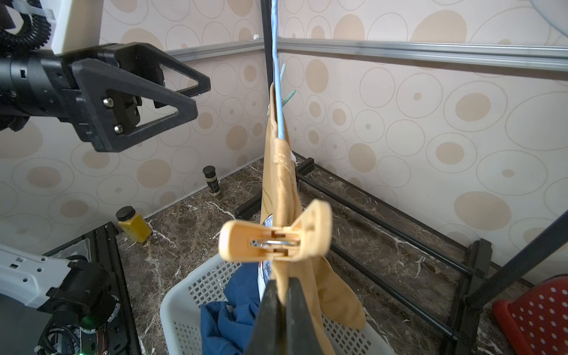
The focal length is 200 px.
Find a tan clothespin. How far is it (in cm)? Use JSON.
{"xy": [251, 242], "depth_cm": 8.2}
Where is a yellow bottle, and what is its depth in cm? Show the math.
Location: (133, 223)
Edges: (121, 208), (145, 240)
Size in pixels = √((145 - 121)² + (240 - 208)²) = 40 px
Real size ≈ 11.1 cm
Distance = focal length × real size / size in pixels = 200 × 11.1 / 40 = 55.5 cm
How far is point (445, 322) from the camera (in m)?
0.412
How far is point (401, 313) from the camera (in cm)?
42.7
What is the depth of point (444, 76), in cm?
45.0
